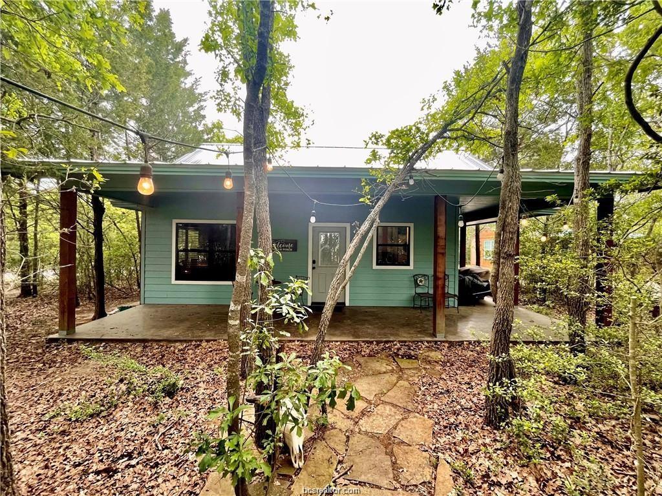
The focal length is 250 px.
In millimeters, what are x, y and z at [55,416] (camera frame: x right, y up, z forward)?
(-2601, -1593, 2357)

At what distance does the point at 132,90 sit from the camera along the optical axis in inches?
286

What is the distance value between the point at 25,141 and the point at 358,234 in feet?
20.7

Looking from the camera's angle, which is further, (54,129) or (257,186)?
(54,129)

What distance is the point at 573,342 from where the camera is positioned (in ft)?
9.07

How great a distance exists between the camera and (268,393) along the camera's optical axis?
143 cm

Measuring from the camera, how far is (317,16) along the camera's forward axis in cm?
218

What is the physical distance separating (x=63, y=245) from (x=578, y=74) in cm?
725

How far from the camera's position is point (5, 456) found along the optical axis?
4.59 feet

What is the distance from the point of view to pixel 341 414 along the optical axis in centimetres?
241

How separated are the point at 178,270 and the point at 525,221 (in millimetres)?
10953

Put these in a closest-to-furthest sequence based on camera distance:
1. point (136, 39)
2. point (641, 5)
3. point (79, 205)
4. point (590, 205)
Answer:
point (641, 5) < point (590, 205) < point (79, 205) < point (136, 39)

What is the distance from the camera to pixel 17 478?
1.77 m

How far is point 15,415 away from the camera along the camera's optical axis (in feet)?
7.77

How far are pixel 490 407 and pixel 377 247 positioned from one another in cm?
411

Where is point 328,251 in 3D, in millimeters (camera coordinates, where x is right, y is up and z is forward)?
(-71, -87, 6102)

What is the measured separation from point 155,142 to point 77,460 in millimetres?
9961

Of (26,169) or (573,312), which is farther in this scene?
(26,169)

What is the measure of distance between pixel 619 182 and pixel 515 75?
4.27 feet

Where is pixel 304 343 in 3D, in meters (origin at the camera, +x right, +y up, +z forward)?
(-0.42, -1.48, 3.86)

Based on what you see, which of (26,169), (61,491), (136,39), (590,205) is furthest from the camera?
(136,39)

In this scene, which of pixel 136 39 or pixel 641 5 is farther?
pixel 136 39

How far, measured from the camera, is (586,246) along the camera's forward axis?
257 cm
